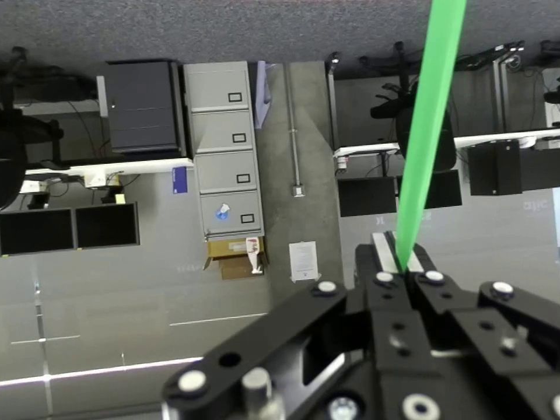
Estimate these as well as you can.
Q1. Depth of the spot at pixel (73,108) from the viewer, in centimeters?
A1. 367.2 cm

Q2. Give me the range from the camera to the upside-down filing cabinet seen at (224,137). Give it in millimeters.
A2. 3068 mm

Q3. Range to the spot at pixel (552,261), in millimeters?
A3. 3908 mm

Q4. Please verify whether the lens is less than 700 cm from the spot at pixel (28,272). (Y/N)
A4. Y

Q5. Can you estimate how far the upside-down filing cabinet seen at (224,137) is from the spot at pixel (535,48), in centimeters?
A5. 263.5 cm

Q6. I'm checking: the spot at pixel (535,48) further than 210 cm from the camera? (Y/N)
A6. Y

